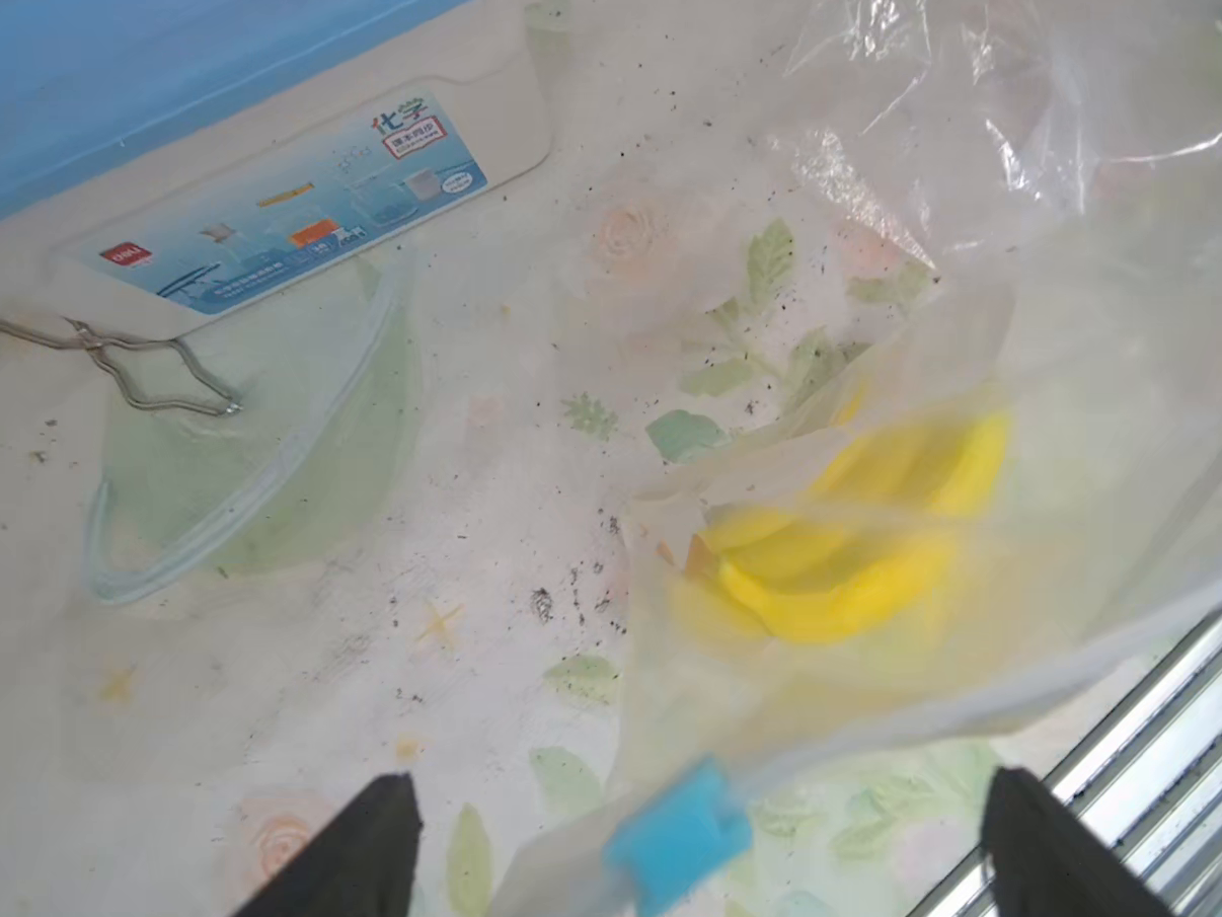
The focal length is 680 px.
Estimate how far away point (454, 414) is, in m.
0.411
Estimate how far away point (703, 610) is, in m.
0.387
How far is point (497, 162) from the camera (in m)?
0.406
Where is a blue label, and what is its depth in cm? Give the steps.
Location: (368, 177)
Edges: (133, 284), (458, 134)
Size in pixels = sqrt((458 - 133)**2 + (284 - 134)**2) = 358 px
Real size ~ 18.2 cm
Depth = focal length * real size / size in pixels = 680 * 18.2 / 358 = 34.6 cm
